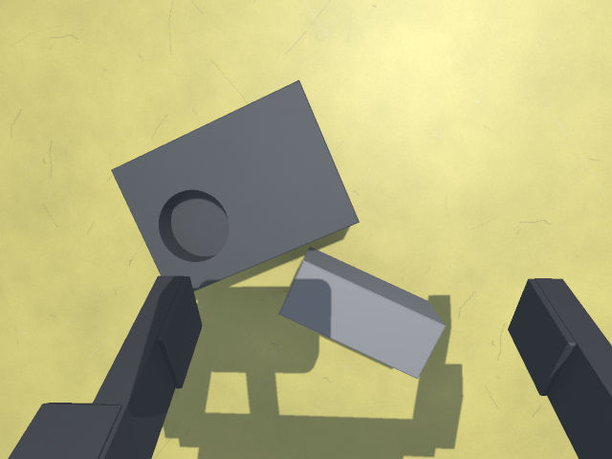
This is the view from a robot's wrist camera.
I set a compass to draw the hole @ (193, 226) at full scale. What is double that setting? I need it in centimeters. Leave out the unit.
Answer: 3.1
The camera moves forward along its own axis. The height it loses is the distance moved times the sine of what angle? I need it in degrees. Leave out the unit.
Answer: 81
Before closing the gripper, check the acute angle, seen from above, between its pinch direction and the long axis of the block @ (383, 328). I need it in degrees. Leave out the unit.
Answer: 24
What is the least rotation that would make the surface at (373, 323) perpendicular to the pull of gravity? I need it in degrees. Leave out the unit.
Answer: 0
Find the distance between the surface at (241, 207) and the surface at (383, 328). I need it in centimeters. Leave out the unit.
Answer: 7.9
